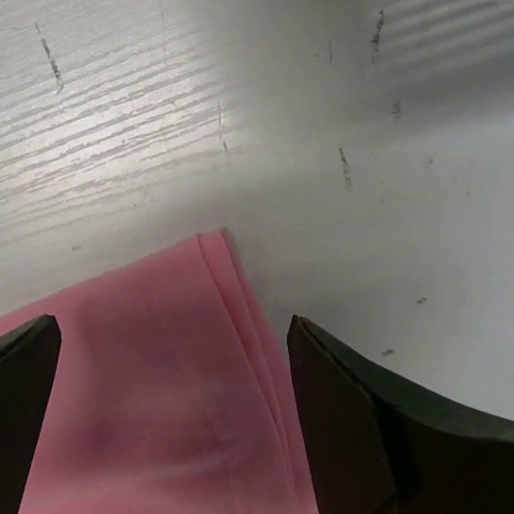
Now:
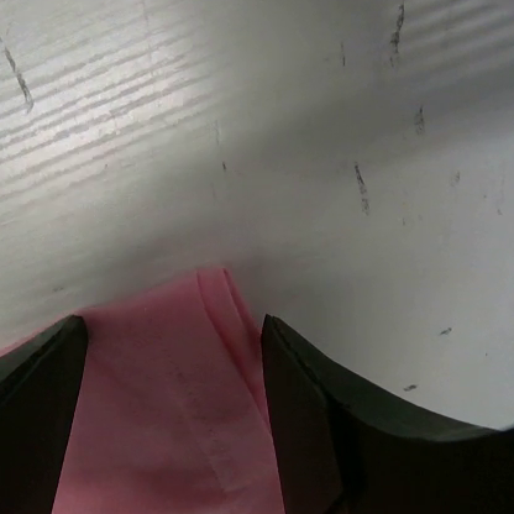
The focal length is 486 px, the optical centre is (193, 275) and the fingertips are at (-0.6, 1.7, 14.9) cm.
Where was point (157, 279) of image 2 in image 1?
[164, 241]
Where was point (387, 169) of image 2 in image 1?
[368, 152]
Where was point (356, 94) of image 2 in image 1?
[341, 86]
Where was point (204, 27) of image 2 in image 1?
[211, 25]
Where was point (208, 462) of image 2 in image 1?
[202, 412]
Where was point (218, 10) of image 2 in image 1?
[224, 10]
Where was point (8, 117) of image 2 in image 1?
[41, 97]
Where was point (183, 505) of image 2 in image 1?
[176, 452]
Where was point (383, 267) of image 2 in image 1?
[365, 239]
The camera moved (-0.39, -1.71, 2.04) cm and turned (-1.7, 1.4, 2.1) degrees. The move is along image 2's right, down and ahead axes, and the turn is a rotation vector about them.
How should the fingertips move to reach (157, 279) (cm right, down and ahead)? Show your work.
Same point in image 1: (164, 241)
Lens distortion: small
Corrected for the turn = (164, 241) rotated by (1.7, -1.4, -2.1) degrees = (150, 228)
Disparity in y = 228 - 279 = -51 px
Pixels from centre = 228 - 275 = -47 px
Depth = (focal length · move down - pixels from centre · move ahead) / disparity = (486 · (-1.71) - (-47) · 2.04) / (-51) = (-831.06 - (-95.88)) / (-51) = -735.18 / (-51) = 14.4 cm
Right of the camera = (x - centre x) · depth / focal length = (157 - 193) · 14.4 / 486 = -1.1 cm
Down from the camera = (y - centre y) · depth / focal length = (279 - 275) · 14.4 / 486 = 0.1 cm
Offset = (right, down, depth) - fingertips = (-1.1, 0.1, 14.4) - (-0.6, 1.7, 14.9) = (-0.5, -1.6, -0.5) cm
If I closed now, would that point be between the fingertips? maybe
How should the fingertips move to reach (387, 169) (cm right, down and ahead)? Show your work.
Same point in image 1: (368, 152)
Lens distortion: small
Corrected for the turn = (368, 152) rotated by (1.7, -1.4, -2.1) degrees = (351, 132)
Disparity in y = 132 - 169 = -37 px
Pixels from centre = 132 - 275 = -143 px
Depth = (focal length · move down - pixels from centre · move ahead) / disparity = (486 · (-1.71) - (-143) · 2.04) / (-37) = (-831.06 - (-291.72)) / (-37) = -539.34 / (-37) = 14.6 cm
Right of the camera = (x - centre x) · depth / focal length = (387 - 193) · 14.6 / 486 = 5.8 cm
Down from the camera = (y - centre y) · depth / focal length = (169 - 275) · 14.6 / 486 = -3.2 cm
Offset = (right, down, depth) - fingertips = (5.8, -3.2, 14.6) - (-0.6, 1.7, 14.9) = (6.4, -4.9, -0.3) cm
If I closed now, would that point be between the fingertips? no
